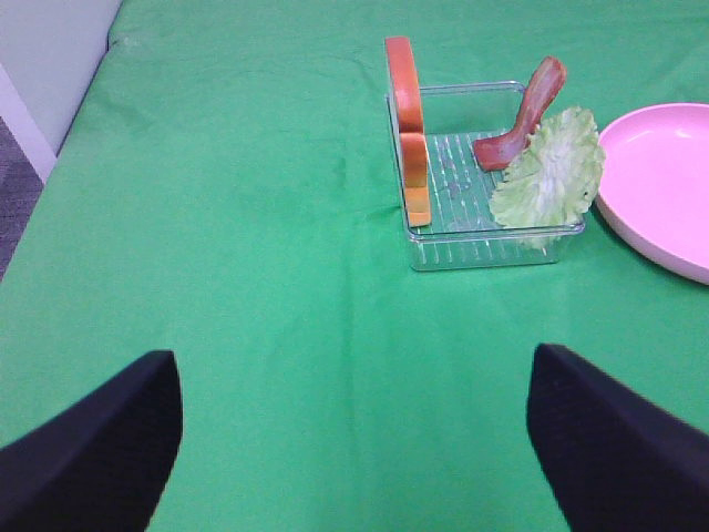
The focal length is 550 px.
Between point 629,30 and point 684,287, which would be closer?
point 684,287

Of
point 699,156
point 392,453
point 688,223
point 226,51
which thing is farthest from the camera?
point 226,51

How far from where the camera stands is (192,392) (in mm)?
381

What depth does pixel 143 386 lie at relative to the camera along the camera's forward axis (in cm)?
10.0

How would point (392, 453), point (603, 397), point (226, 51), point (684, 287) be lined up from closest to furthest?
point (603, 397) < point (392, 453) < point (684, 287) < point (226, 51)

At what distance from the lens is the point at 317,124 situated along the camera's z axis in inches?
22.56

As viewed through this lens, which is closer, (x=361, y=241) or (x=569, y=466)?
(x=569, y=466)

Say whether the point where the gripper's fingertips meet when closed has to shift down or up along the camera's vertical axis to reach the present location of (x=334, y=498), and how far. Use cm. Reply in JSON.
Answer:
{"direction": "down", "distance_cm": 12.4}

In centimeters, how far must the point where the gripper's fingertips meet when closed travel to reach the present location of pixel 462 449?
26.2

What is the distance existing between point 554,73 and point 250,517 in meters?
0.409

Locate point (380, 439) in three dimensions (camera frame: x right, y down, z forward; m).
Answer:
(0.018, 0.128, 0.357)

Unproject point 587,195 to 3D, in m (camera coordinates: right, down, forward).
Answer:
(0.173, -0.034, 0.404)

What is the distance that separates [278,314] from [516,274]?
0.192m

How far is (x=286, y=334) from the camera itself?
409 mm

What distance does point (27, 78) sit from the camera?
513mm

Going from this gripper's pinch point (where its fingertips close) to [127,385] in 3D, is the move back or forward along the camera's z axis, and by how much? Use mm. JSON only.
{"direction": "back", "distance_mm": 22}

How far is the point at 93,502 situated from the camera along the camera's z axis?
3.26 inches

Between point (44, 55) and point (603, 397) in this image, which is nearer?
point (603, 397)

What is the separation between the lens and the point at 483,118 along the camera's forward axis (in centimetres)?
54.6

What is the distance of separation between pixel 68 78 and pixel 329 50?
0.291 meters

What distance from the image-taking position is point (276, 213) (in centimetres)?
49.1

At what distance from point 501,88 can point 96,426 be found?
1.660 ft

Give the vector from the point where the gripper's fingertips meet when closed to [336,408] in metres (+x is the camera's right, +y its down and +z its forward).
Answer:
(-0.011, 0.081, 0.250)

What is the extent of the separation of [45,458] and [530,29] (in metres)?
0.724

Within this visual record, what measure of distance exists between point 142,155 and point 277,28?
268mm

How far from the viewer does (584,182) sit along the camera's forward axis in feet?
1.338

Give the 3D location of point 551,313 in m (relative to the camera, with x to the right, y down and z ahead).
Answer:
(0.150, 0.054, 0.415)
